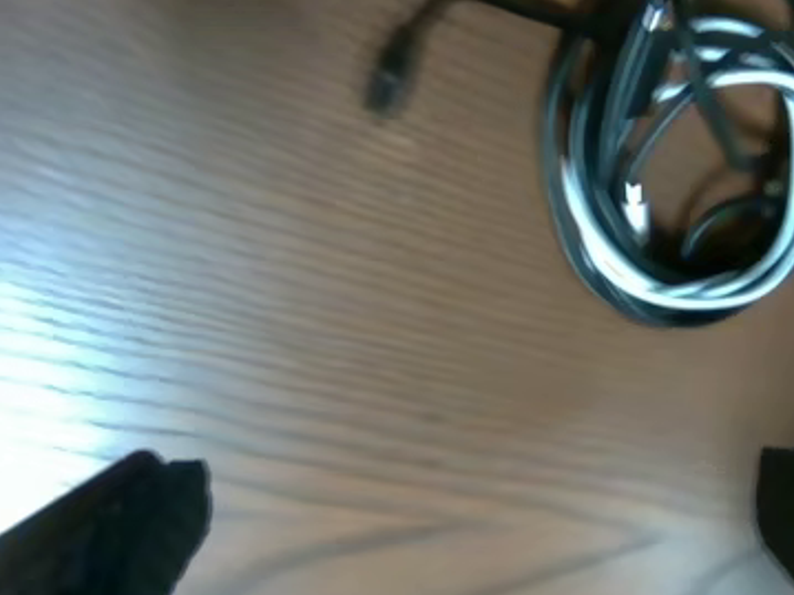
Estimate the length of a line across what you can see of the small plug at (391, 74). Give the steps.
Physical size ≈ 2.5 cm
Opposite edges: (381, 116), (403, 28)
Size in pixels = √((403 - 381)² + (116 - 28)²) = 91 px
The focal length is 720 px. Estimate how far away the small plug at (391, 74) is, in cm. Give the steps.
Distance from the camera = focal length × physical size / size in pixels = 720 × 2.5 / 91 = 19.8 cm
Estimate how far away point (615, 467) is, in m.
0.29
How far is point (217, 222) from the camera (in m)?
0.19
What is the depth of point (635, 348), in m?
0.27
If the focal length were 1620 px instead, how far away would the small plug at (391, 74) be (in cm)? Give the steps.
Distance from the camera = focal length × physical size / size in pixels = 1620 × 2.5 / 91 = 44.5 cm
